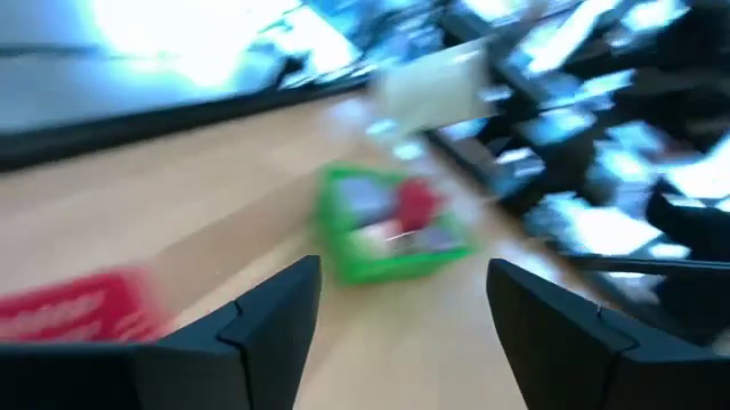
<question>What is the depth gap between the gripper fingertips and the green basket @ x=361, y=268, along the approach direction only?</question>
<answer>18.7 centimeters or so.</answer>
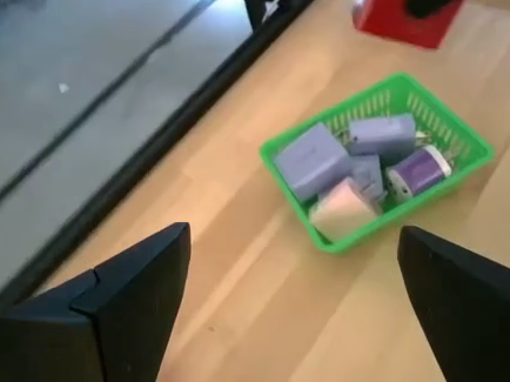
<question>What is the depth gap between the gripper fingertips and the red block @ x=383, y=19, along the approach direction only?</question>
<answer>10.3 centimeters or so.</answer>
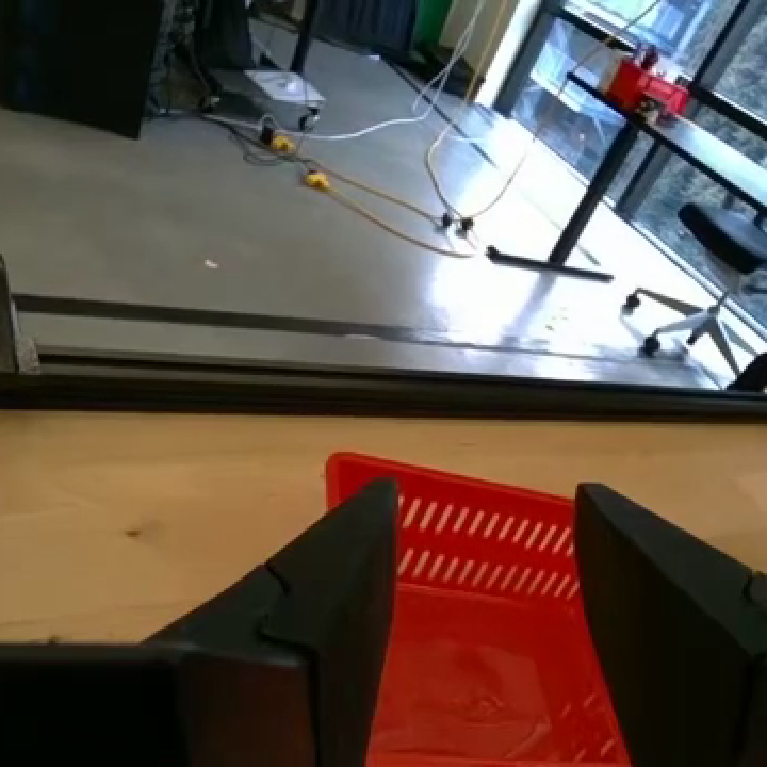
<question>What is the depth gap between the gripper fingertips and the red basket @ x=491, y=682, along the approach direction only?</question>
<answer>12.2 centimeters or so.</answer>
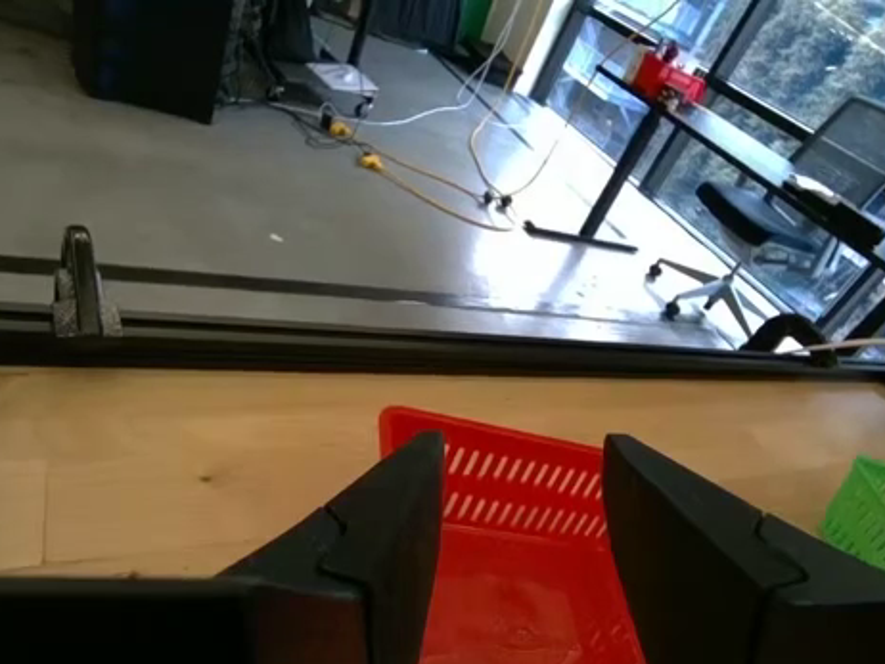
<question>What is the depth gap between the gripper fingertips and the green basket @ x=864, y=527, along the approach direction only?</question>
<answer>22.2 centimeters or so.</answer>
